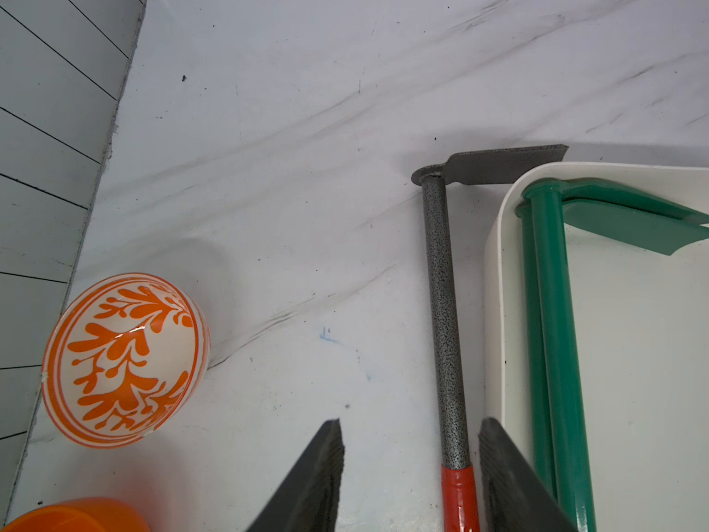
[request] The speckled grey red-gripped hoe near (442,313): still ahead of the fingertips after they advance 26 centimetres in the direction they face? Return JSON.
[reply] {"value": false}
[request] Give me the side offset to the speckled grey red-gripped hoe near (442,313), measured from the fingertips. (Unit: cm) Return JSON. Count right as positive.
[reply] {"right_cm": 3.9}
